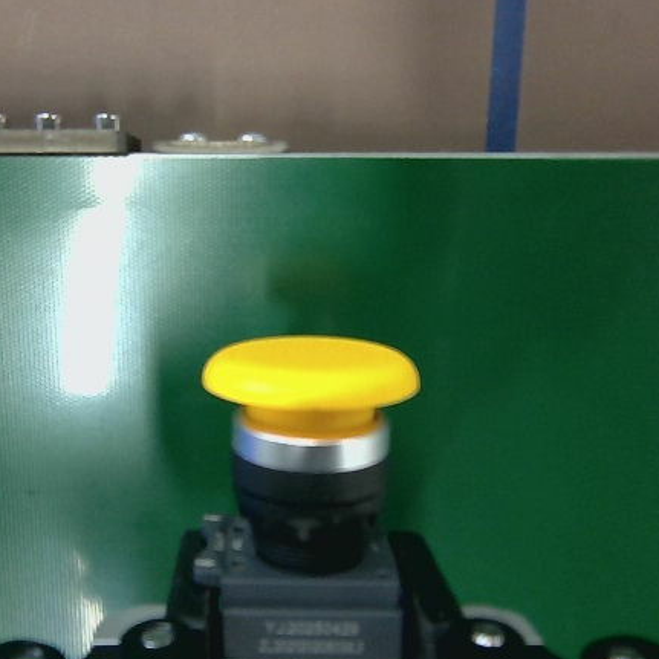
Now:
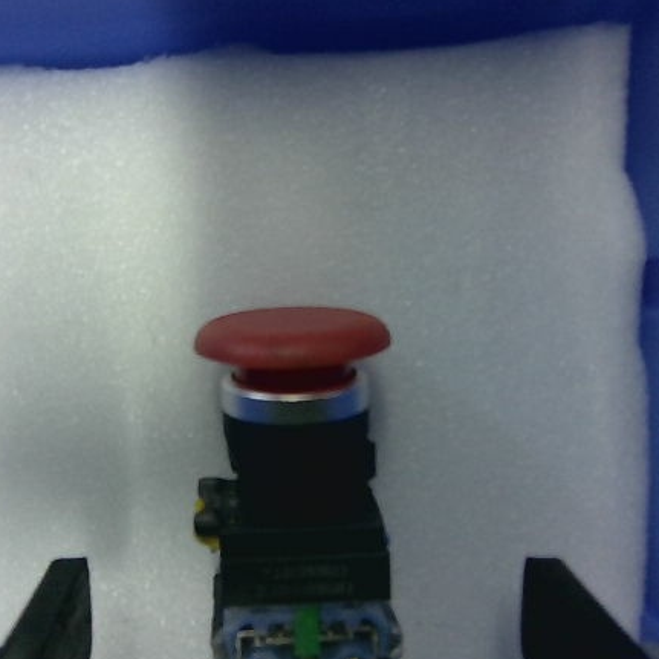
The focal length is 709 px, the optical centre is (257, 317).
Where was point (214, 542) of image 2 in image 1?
moved
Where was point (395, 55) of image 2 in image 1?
out of view
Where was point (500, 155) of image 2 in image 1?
out of view
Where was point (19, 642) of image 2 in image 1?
on the gripper
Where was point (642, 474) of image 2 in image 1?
out of view
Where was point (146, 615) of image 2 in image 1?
out of view
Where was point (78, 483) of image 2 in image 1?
out of view
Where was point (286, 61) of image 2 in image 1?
out of view
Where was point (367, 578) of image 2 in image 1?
moved
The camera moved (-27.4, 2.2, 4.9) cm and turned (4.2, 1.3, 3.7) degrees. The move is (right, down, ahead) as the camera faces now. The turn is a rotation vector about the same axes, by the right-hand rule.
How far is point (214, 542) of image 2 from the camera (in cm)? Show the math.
Same point in image 1: it moved, so can't triangulate
Estimated depth ≈ 13.6 cm
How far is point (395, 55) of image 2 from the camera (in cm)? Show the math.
Same point in image 1: out of view, so can't triangulate
Estimated depth ≈ 15.6 cm
